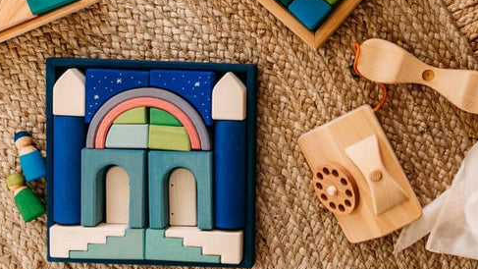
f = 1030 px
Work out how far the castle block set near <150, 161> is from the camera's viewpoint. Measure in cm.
Maybe 115.3cm.
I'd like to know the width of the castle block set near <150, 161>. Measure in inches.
Roughly 9.5in.
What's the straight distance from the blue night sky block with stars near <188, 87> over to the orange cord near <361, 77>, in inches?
Straight line: 7.8in.
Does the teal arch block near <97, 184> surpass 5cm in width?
yes
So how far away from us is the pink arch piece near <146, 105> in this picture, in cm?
It's about 115.2cm away.
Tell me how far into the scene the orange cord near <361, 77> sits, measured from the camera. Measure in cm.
Around 117.2cm.
